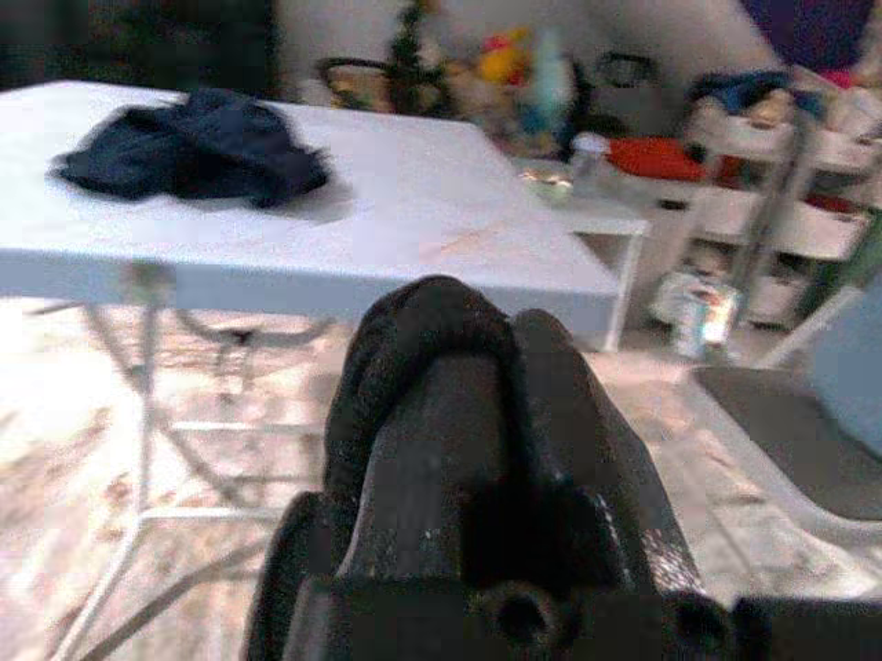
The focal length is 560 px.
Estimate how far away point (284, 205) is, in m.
0.51
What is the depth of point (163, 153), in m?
0.47
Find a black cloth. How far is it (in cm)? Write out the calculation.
Position in the image: (215, 145)
Opposite edges: (89, 139), (317, 153)
Apparent size = √((317 − 89)² + (153 − 139)²) = 228 px
Real size ≈ 20.1 cm
Distance = focal length × real size ÷ apparent size = 560 × 20.1 ÷ 228 = 49.4 cm
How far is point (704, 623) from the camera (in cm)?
6.1
